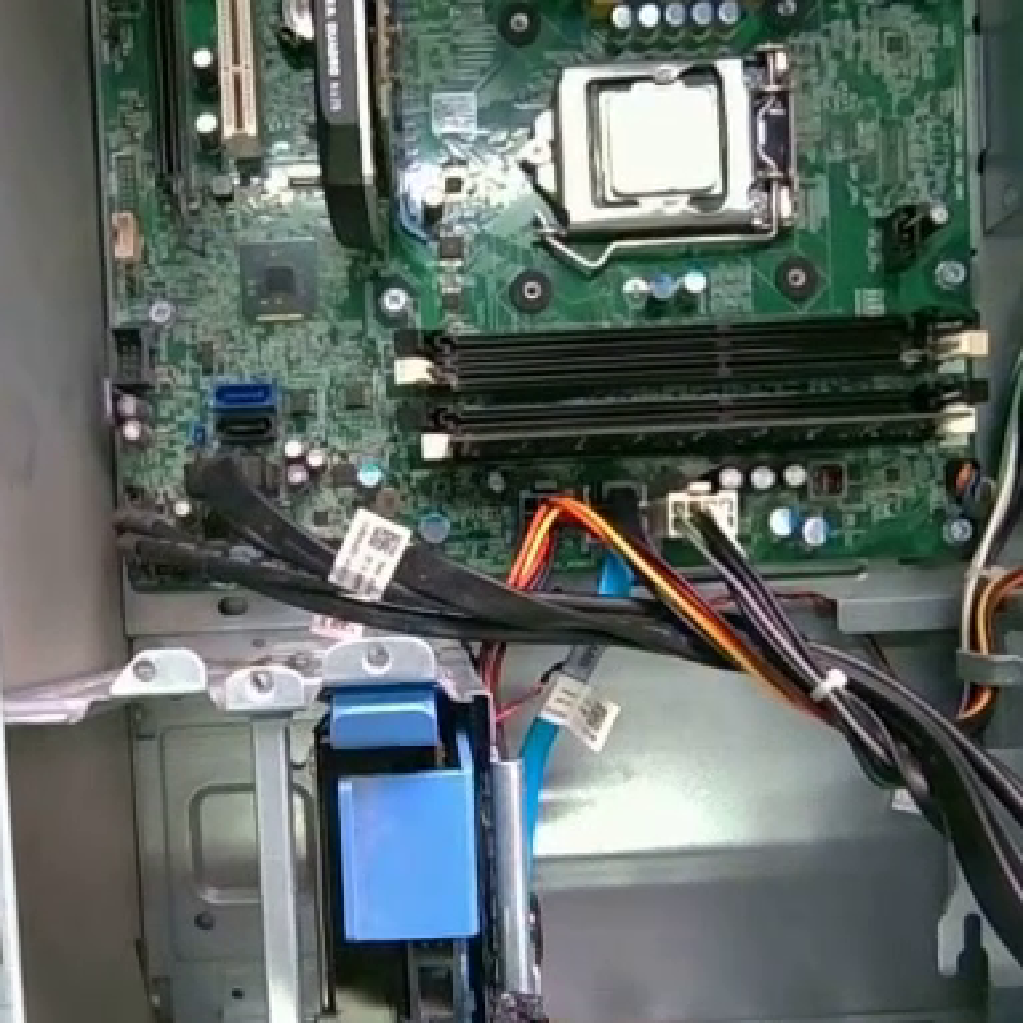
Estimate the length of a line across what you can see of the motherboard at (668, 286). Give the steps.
Real size ~ 24.4 cm
Edge pixels: (110, 286), (971, 286)
Size in pixels = 971 - 110 = 861 px
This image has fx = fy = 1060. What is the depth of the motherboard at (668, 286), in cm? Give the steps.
Depth = focal length * real size / size in pixels = 1060 * 24.4 / 861 = 30.0 cm
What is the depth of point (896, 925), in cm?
32.3
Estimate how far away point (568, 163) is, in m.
0.29
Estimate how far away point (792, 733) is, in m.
0.32
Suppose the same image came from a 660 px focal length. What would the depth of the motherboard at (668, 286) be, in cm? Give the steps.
Depth = focal length * real size / size in pixels = 660 * 24.4 / 861 = 18.7 cm
